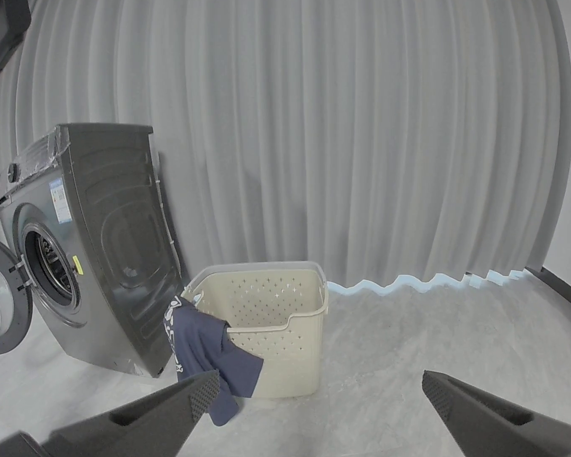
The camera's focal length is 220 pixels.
At what distance from the camera does the surface at (425,445) appear? Reply in plain English.
In this image, the depth of the surface at (425,445) is roughly 0.319 meters.
distance camera the surface at (230,307)
Reply in plain English.
From where the picture was taken, the surface at (230,307) is about 0.725 meters away.
The surface at (345,361) is how far from the camera? Reply in plain English.
The surface at (345,361) is at a depth of 0.655 meters.
Find the depth of the surface at (405,277). Reply in plain English.
The estimated depth of the surface at (405,277) from the camera is 1.101 meters.
Estimate how far from the lens the surface at (496,326) is. Reply in plain English.
The surface at (496,326) has a depth from the camera of 0.641 meters.
What's the range from the camera to the surface at (363,421)? Reply in plain English.
The surface at (363,421) sits 0.434 meters from the camera.
From where this photo was taken, how far away is the surface at (502,280)? Reply in plain English.
The distance between the lens and the surface at (502,280) is 0.945 meters.
